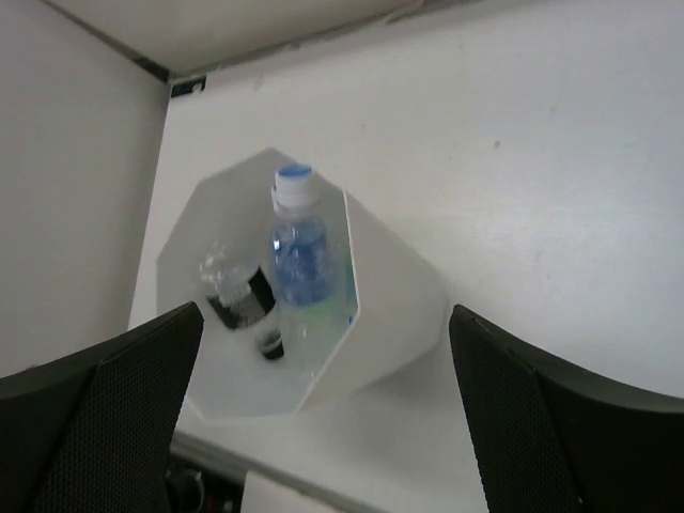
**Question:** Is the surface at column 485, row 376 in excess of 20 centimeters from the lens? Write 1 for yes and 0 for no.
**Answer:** 0

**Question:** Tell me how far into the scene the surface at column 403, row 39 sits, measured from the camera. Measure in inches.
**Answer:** approx. 25 inches

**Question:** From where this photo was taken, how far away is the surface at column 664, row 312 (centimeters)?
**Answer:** approx. 42 centimeters

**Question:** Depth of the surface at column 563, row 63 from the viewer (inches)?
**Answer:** approx. 20 inches

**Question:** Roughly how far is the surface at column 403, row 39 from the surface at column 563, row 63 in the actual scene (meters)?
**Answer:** approx. 0.24 meters

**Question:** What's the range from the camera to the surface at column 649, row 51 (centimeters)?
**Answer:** approx. 46 centimeters

